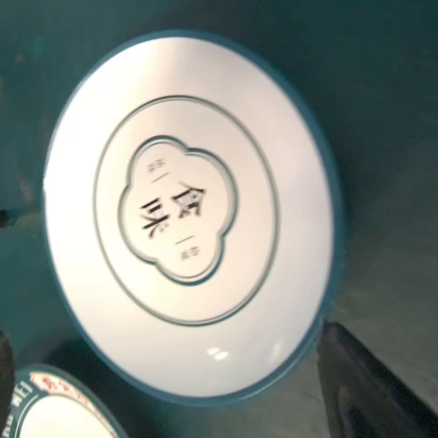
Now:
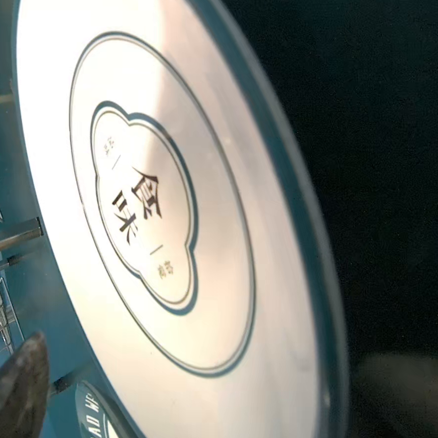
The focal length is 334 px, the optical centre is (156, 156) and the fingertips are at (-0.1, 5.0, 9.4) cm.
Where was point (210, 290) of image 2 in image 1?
[230, 264]
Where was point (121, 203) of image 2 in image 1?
[153, 207]
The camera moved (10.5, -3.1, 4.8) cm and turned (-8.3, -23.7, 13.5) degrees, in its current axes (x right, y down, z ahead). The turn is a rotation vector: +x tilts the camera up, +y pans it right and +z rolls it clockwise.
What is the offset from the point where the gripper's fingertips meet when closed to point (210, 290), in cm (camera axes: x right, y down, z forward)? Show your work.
Match in image 1: (230, 264)
Lens distortion: small
Corrected for the turn = (230, 264) rotated by (8.3, 23.7, -13.5) degrees = (417, 188)
Parallax in x = 417 − 210 = 207 px
Pixels from centre = 417 − 156 = 261 px
Depth = (focal length × move right − pixels from centre × move ahead) / parallax = (334 × 10.5 − 261 × 4.8) / 207 = (3507 − 1252.8) / 207 = 2254.2 / 207 = 10.9 cm
Right of the camera ≈ 1.7 cm
Down from the camera ≈ 4.1 cm
From the fingertips = (right, down, depth) − fingertips = (1.7, 4.1, 10.9) − (-0.1, 5.0, 9.4) = (1.8, -0.9, 1.5) cm
Between the fingers? no
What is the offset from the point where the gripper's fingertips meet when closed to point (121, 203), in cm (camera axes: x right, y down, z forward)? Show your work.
Match in image 1: (153, 207)
Lens distortion: small
Corrected for the turn = (153, 207) rotated by (8.3, 23.7, -13.5) degrees = (305, 142)
Parallax in x = 305 − 121 = 184 px
Pixels from centre = 305 − 156 = 149 px
Depth = (focal length × move right − pixels from centre × move ahead) / parallax = (334 × 10.5 − 149 × 4.8) / 184 = (3507 − 715.2) / 184 = 2791.8 / 184 = 15.2 cm
Right of the camera = (x − centre x) × depth / focal length = (121 − 156) × 15.2 / 334 = -1.6 cm
Down from the camera = (y − centre y) × depth / focal length = (203 − 156) × 15.2 / 334 = 2.1 cm
From the fingertips = (right, down, depth) − fingertips = (-1.6, 2.1, 15.2) − (-0.1, 5.0, 9.4) = (-1.5, -2.9, 5.8) cm
Between the fingers? no
